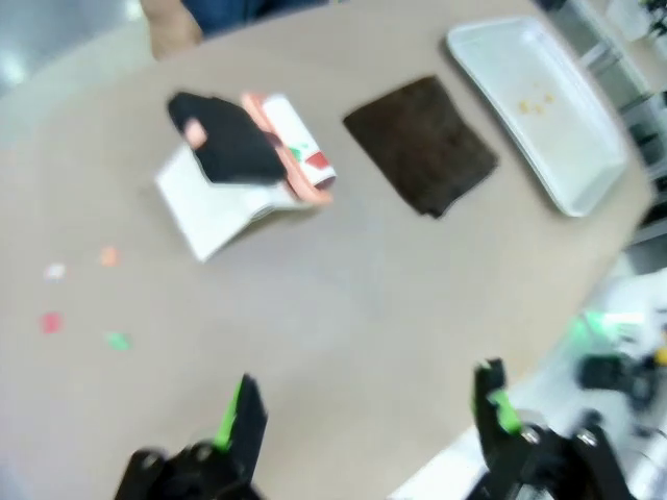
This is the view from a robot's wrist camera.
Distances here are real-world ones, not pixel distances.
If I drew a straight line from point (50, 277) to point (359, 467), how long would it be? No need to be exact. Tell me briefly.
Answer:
They're about 38 cm apart.
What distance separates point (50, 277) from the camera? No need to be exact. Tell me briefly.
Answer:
31 cm.
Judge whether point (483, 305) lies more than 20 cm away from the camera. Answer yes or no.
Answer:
yes
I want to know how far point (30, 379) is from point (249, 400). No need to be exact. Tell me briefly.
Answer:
I get 34 cm.
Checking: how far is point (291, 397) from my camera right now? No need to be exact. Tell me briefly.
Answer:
It's 36 cm away.
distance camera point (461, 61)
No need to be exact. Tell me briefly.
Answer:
Looks like 50 cm.
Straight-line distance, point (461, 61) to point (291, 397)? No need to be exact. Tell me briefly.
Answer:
Best guess: 52 cm.
